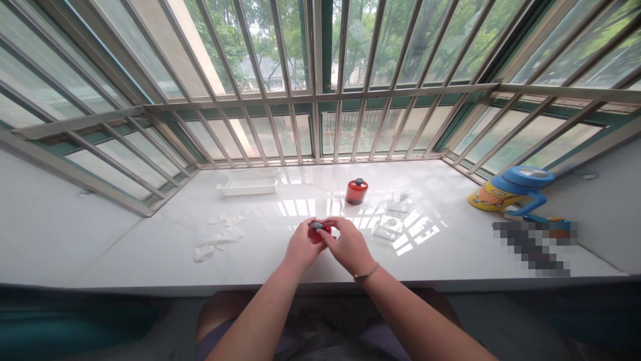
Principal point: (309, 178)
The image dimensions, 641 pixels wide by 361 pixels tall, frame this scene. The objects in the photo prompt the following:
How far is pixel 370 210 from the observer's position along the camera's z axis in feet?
4.46

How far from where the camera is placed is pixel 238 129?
2082mm

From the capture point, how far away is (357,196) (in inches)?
22.88

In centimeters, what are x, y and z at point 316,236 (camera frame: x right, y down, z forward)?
(1.8, 21.1, 42.6)

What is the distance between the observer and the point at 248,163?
0.88m

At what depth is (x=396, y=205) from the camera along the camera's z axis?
606 millimetres

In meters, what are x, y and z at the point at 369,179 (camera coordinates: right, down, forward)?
(0.391, 0.012, 1.022)

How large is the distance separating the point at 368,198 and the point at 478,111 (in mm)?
900

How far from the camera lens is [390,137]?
634.7 centimetres

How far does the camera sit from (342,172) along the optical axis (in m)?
0.94

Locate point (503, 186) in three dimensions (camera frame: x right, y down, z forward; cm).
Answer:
(61.5, 3.2, 49.2)

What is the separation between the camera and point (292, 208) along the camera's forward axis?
4.253 feet

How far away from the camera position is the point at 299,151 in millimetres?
821
